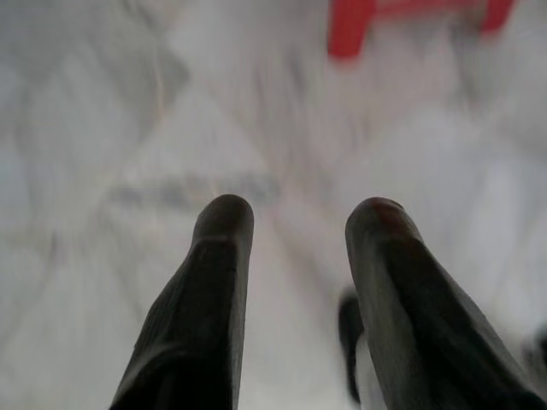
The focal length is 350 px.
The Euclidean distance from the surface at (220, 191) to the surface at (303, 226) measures 18.6 centimetres.
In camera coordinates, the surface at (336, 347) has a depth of 62.0 centimetres.
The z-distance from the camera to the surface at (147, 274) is 69.9 centimetres.
